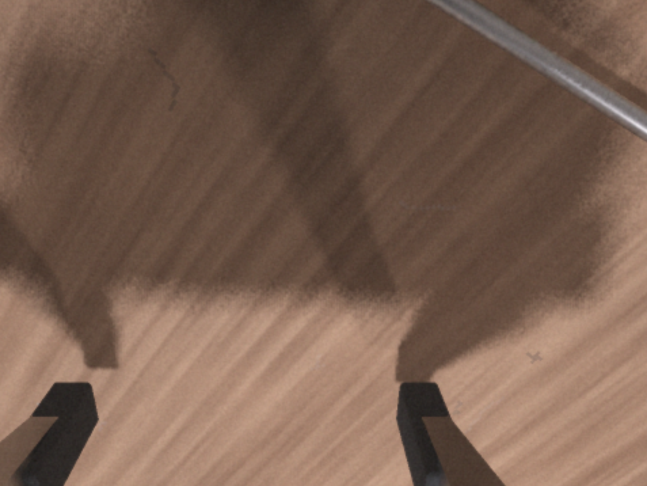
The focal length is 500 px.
Ignoring left-right and up-down, how far ahead of the fingers along the gripper's axis is the point at x=559, y=217? Report lengths in meters.
Answer: Around 0.007 meters to go.
Vertically, in the gripper's view, how far is the point at x=77, y=253 from the jaws' center line? Report lengths in meters.
Answer: 0.027 meters up relative to the gripper axis.
Does the hand have to go higher or lower in its camera image to point at the point at x=559, y=217?
Answer: It's up.
Report the depth value at the point at x=77, y=253. Report lengths in meters.
Answer: I'd say 0.101 meters.
